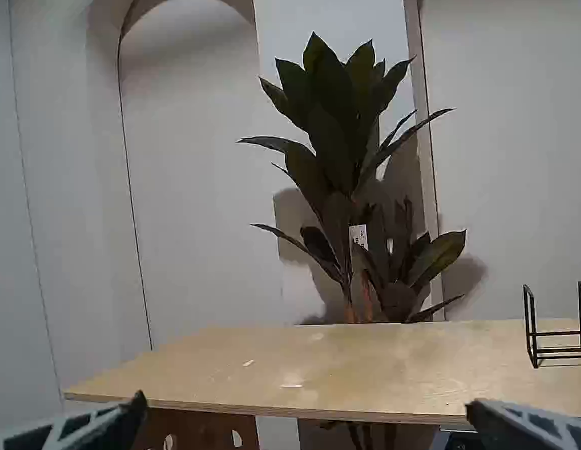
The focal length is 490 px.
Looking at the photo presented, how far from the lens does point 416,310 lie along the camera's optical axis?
1425mm

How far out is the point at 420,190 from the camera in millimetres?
1419

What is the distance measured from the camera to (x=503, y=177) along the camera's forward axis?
1.493 m

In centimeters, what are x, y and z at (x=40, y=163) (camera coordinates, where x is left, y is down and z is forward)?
(107.7, -27.5, 210.0)

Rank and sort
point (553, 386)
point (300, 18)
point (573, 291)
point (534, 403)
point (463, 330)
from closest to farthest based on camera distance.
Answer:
point (534, 403) → point (553, 386) → point (463, 330) → point (573, 291) → point (300, 18)

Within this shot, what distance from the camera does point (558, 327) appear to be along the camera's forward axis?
1079 millimetres

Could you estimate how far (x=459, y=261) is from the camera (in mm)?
1567

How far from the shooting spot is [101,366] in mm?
2054

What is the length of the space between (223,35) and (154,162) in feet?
1.923

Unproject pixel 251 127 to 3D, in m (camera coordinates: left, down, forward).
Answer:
(0.148, -0.369, 1.858)

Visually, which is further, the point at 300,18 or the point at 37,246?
the point at 37,246

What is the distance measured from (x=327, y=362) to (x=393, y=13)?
1020 mm

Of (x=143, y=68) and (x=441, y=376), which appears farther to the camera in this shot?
(x=143, y=68)

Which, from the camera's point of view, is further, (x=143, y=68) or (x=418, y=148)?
(x=143, y=68)

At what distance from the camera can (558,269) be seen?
56.20 inches

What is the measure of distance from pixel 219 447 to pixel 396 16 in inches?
51.76

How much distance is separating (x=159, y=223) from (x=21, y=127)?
2.489 feet

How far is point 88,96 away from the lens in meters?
1.979

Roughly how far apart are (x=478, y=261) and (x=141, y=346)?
146.1cm

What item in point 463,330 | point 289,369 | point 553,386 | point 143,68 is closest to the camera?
point 553,386

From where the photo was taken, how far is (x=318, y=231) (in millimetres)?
1480

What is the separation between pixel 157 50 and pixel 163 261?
87.8 centimetres

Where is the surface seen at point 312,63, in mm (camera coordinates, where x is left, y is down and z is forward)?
(-51, -404, 1226)
